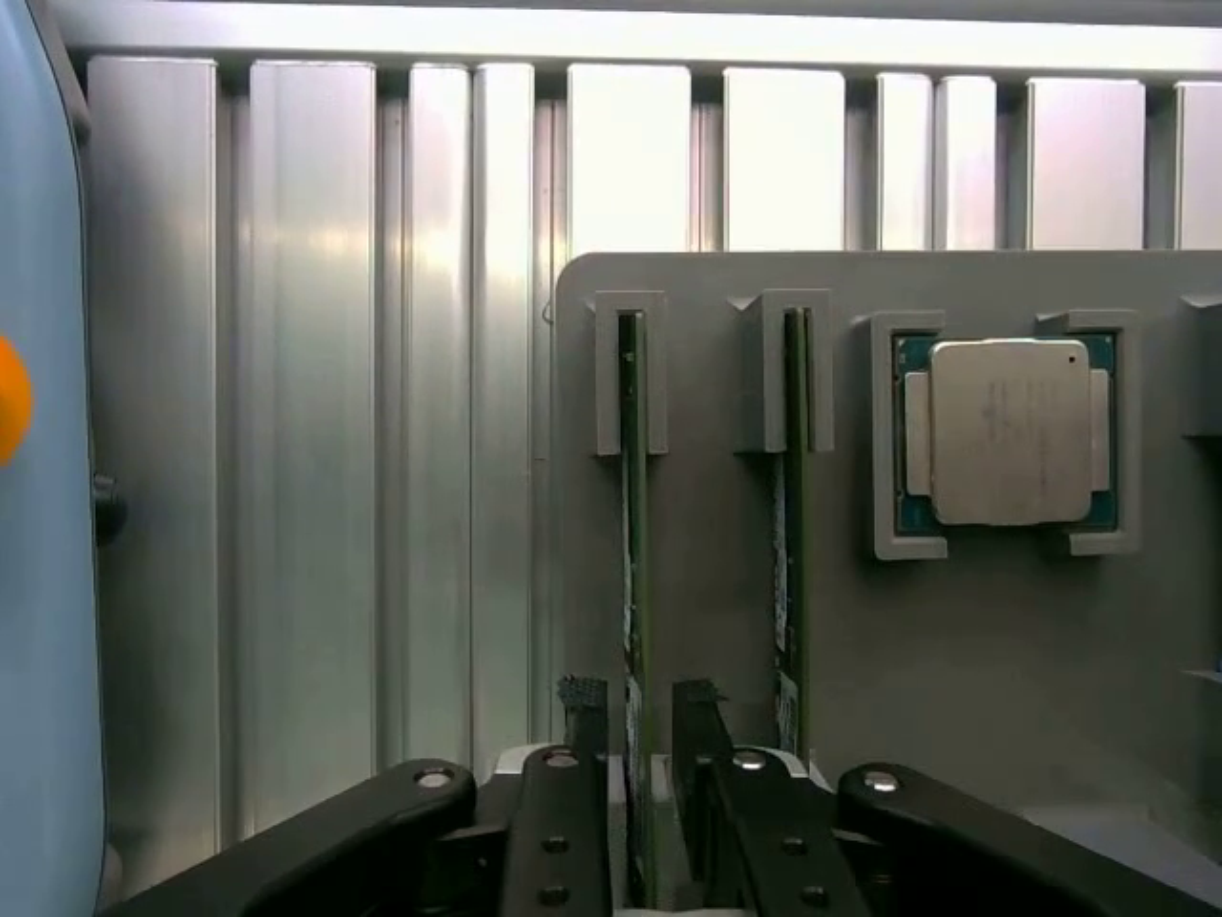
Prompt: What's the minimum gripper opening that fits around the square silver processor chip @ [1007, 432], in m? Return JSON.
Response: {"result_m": 0.039}

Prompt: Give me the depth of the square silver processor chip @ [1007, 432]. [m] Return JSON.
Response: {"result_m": 0.172}

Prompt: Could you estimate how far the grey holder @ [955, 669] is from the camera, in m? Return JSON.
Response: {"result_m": 0.187}

